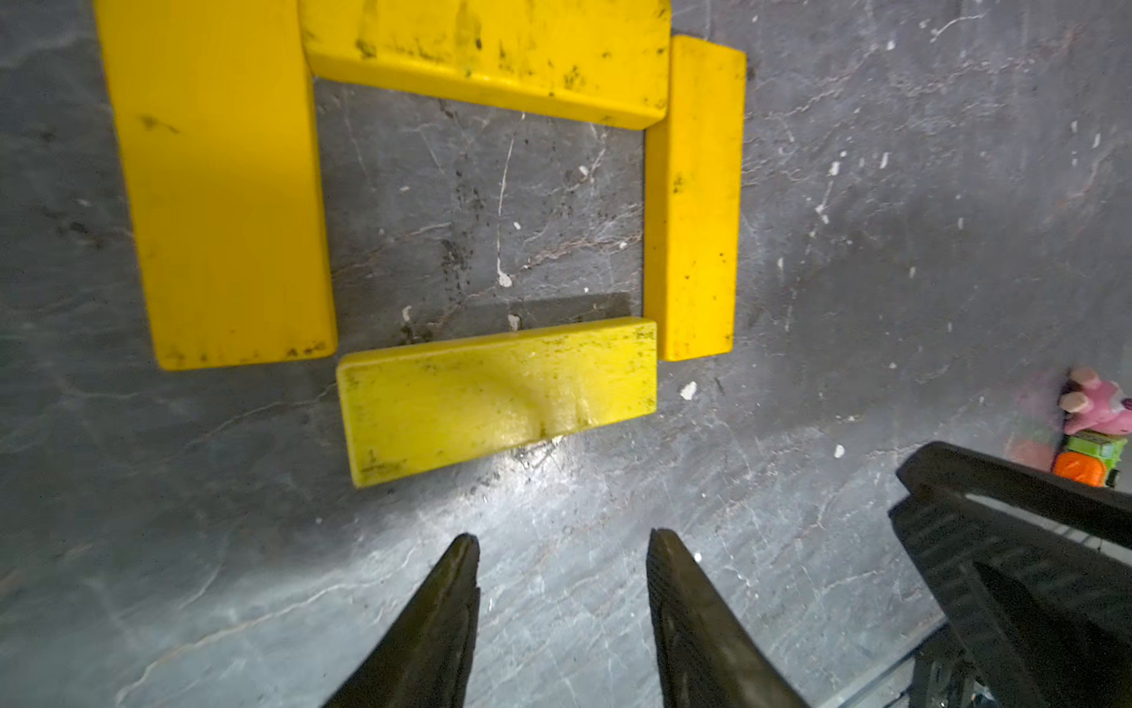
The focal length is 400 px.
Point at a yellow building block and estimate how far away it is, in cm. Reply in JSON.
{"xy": [693, 146], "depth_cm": 11.9}
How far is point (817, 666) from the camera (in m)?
0.225
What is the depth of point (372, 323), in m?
0.103
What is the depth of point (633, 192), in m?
0.130
